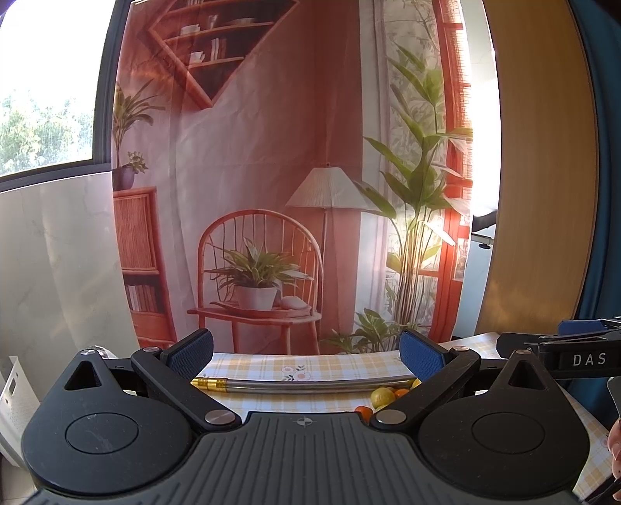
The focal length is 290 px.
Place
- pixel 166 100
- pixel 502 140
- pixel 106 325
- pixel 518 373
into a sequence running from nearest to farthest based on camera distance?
pixel 518 373, pixel 502 140, pixel 166 100, pixel 106 325

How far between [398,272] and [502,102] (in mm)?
638

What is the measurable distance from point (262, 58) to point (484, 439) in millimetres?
954

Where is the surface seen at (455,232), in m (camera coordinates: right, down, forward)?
(0.494, -0.099, 0.861)

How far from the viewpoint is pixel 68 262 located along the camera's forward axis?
93.3 centimetres

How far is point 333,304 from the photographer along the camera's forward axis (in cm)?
95.8

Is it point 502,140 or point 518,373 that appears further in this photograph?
point 502,140

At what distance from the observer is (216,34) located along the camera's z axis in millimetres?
688

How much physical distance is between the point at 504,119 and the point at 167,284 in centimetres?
119.8

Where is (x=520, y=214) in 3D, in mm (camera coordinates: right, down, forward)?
(598, -134, 639)

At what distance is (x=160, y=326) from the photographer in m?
0.98

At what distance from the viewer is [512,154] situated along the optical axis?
24.29 inches

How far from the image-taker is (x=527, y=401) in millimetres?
53

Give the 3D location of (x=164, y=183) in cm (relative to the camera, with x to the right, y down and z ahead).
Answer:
(-45.5, -25.6, 83.5)

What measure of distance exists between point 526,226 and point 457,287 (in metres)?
0.35

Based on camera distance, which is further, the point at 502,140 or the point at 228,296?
the point at 228,296

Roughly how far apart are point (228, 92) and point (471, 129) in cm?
77.8

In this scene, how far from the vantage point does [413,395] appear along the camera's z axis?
0.224ft

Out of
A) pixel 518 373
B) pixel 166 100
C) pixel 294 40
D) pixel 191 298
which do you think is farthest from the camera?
pixel 191 298

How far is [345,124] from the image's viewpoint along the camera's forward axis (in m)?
0.78

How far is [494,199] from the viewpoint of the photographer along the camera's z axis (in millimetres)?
918

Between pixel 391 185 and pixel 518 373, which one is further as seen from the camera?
pixel 391 185

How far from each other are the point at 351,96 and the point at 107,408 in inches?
35.25
